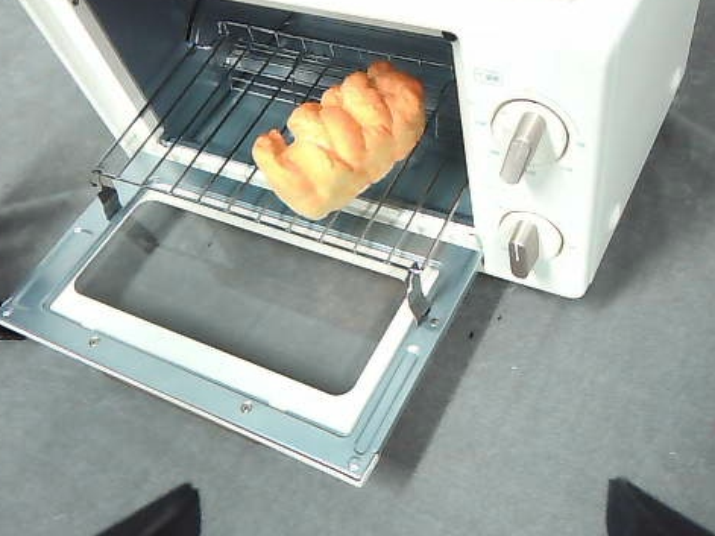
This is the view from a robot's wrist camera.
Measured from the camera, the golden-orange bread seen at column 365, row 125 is 39 cm away.
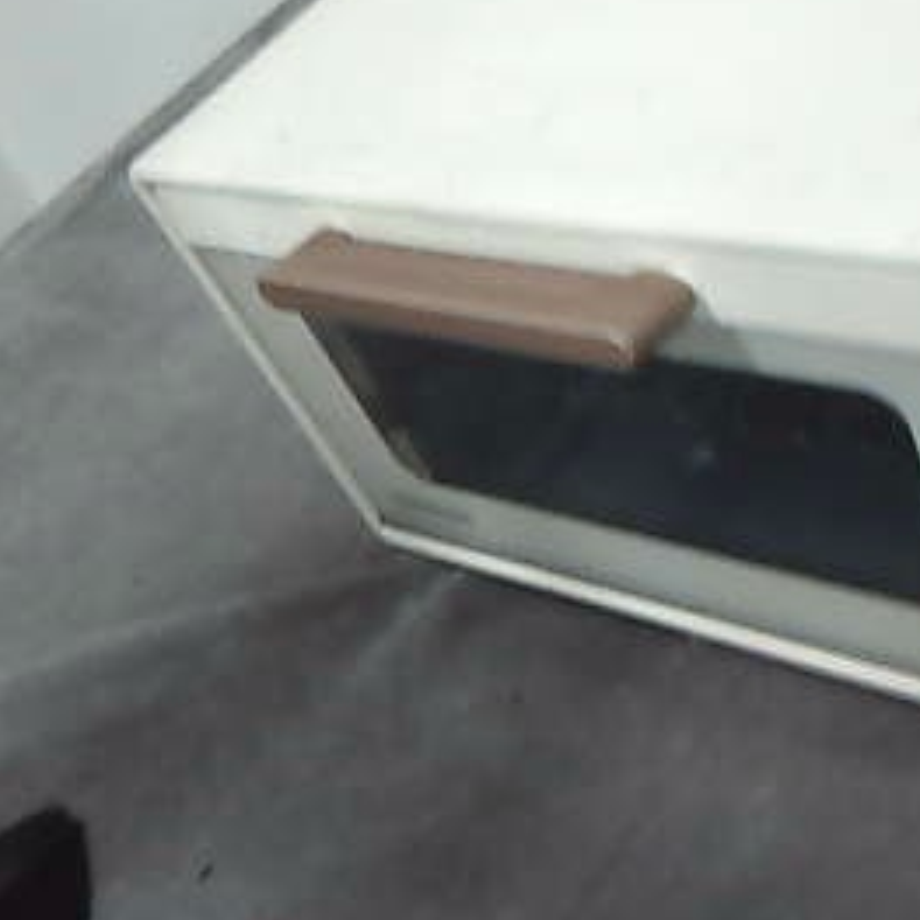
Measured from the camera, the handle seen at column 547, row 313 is 38 cm away.
